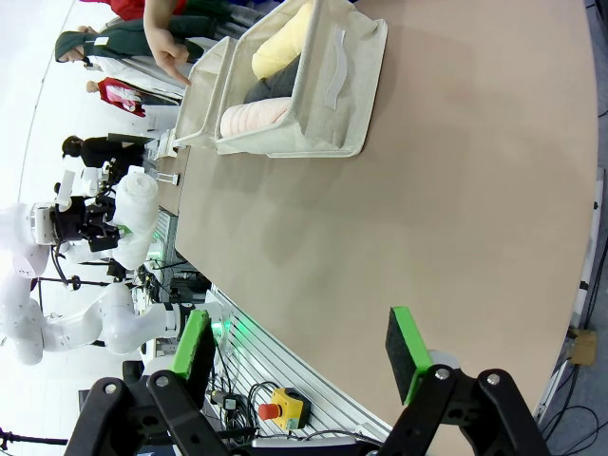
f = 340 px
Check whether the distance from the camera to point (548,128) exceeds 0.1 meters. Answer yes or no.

yes

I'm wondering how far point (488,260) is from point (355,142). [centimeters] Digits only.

23.7

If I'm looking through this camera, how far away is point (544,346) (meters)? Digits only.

0.234

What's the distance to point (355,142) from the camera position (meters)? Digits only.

0.447

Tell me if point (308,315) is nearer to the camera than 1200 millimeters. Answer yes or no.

yes

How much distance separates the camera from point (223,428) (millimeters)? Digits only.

1011

